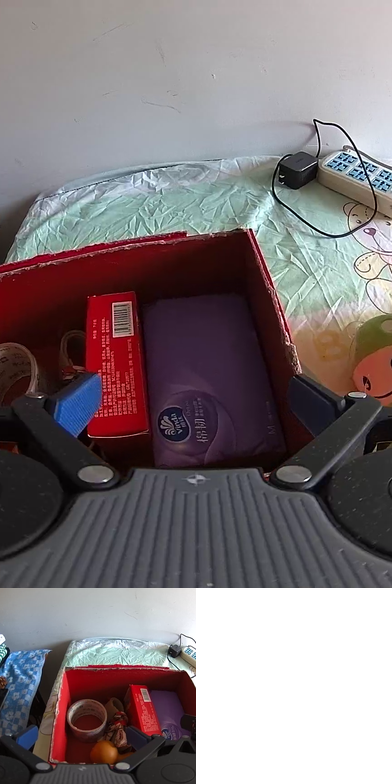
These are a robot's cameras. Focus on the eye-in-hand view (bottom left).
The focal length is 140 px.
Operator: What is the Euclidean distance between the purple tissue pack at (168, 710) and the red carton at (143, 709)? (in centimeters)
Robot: 7.3
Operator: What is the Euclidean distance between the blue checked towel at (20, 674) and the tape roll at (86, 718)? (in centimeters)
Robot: 31.5
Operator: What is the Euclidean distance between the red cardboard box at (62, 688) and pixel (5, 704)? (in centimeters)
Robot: 27.4
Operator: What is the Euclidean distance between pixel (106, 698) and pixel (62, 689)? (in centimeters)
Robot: 13.9
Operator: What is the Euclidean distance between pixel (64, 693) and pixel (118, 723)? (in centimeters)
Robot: 12.4
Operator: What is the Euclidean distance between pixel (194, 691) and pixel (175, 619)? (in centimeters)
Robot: 43.3
